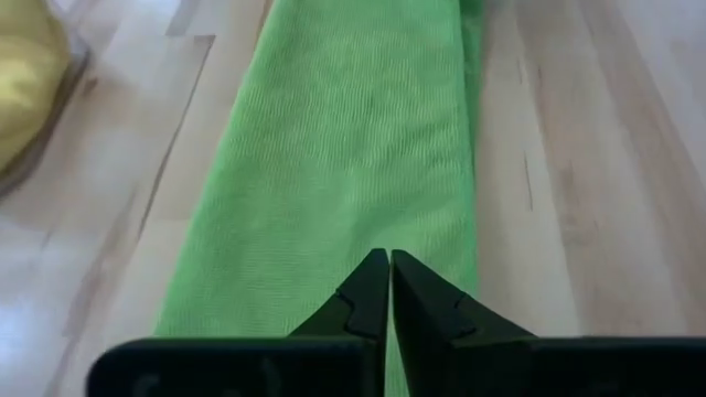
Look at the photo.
Work out how far the surface at column 331, row 110 is from the camera's viewpoint.
[a] 0.216 metres
[b] 0.120 metres

a

i need the depth for the surface at column 114, row 56
[a] 0.269 metres
[b] 0.417 metres

a

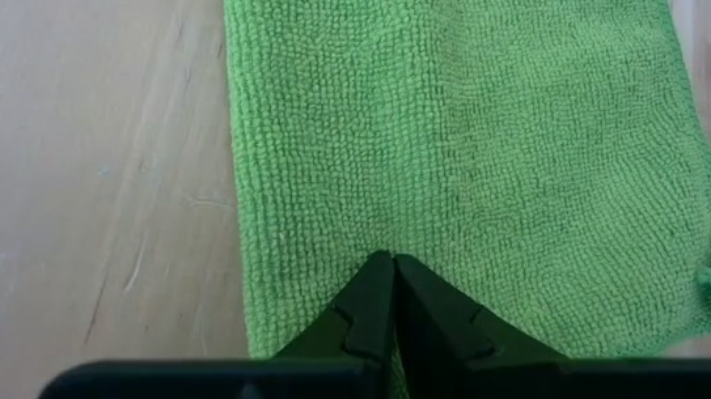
Work out how far the surface at column 313, row 274 is from the camera's viewpoint.
[a] 0.063 metres
[b] 0.101 metres

b

i need the depth for the surface at column 108, row 1
[a] 0.043 metres
[b] 0.089 metres

b

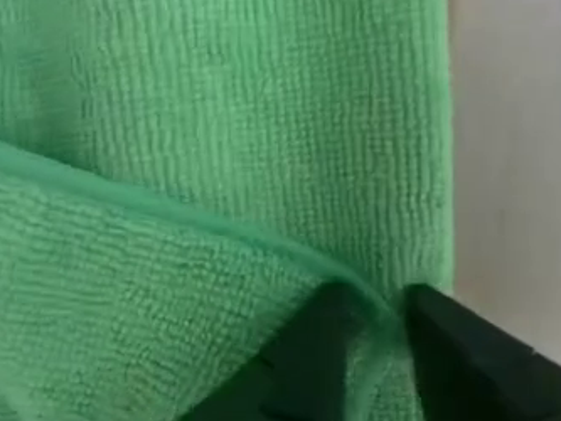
Work out how far the surface at column 61, row 9 is from the camera's viewpoint.
[a] 0.076 metres
[b] 0.111 metres

b

i need the depth for the surface at column 204, row 335
[a] 0.050 metres
[b] 0.109 metres
[c] 0.238 metres
[d] 0.023 metres

b

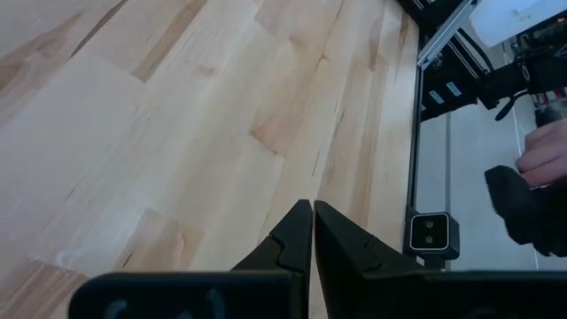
Work out how far the surface at column 462, row 197 is from the camera's viewpoint.
[a] 1.569 metres
[b] 2.243 metres

b

i need the depth for the surface at column 244, row 136
[a] 0.248 metres
[b] 0.122 metres

a

